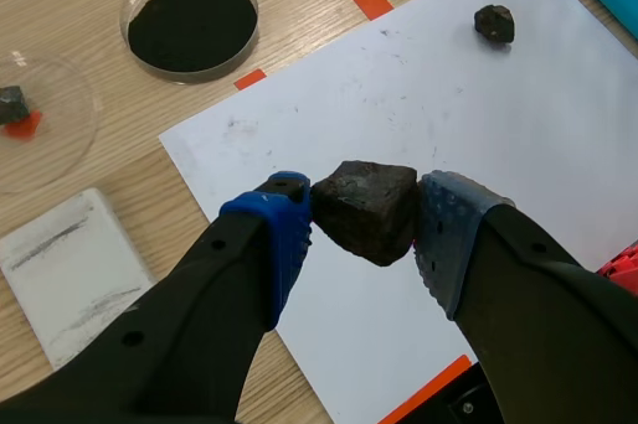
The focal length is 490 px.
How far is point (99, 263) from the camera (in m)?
0.255
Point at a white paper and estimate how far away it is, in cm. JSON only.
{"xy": [556, 118], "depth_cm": 31.3}
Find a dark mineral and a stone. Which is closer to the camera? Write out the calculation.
Dark mineral: at (493, 19), depth ≈ 31.6 cm
Stone: at (8, 108), depth ≈ 27.9 cm
Comparison: 27.9 < 31.6
Closer: stone
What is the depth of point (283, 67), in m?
0.316
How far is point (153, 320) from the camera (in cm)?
8.0
